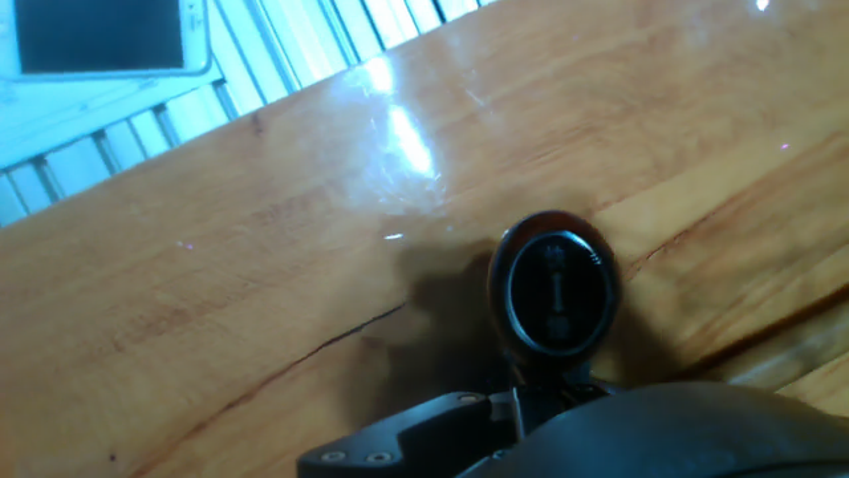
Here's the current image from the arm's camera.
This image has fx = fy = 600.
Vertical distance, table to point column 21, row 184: 0.0 cm
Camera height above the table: 42.6 cm
